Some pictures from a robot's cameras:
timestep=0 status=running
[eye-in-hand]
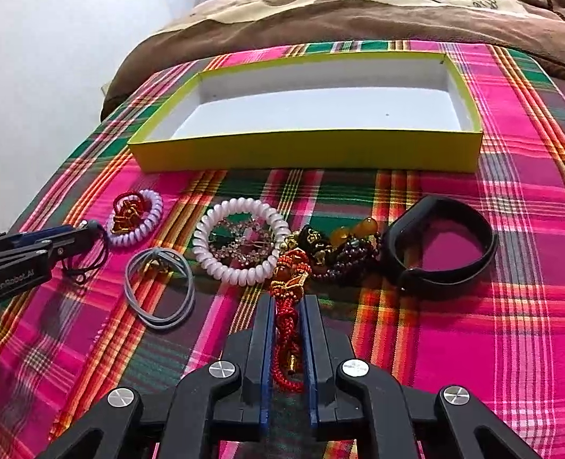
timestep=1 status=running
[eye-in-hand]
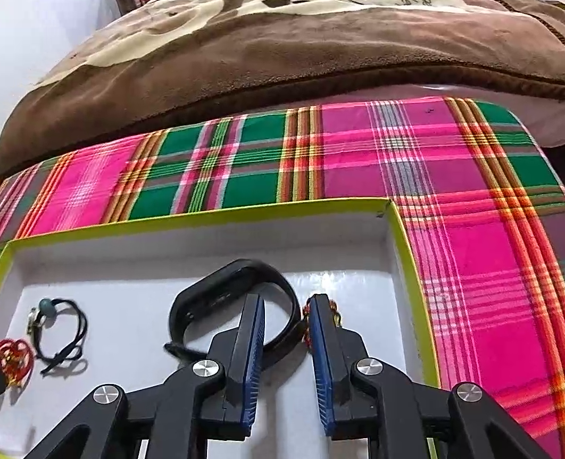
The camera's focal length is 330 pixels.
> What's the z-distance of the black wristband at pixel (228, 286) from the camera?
16.1 centimeters.
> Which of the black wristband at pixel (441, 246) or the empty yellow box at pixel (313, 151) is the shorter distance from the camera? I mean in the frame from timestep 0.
The black wristband.
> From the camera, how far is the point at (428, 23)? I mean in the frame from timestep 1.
53.6 centimeters.
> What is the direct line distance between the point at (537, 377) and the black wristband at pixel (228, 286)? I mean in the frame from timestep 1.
16.6 centimeters.
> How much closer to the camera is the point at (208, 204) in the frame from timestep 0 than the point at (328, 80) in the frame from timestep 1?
28.1 centimeters.
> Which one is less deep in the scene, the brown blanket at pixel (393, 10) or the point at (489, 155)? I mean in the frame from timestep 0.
The point at (489, 155).
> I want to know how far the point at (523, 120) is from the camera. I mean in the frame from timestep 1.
49.4 centimeters.
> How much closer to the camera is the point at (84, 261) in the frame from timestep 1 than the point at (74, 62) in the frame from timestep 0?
103.8 centimeters.
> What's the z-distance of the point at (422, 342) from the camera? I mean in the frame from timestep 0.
13.6 centimeters.
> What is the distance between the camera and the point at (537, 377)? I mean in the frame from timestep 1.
11.1 centimeters.
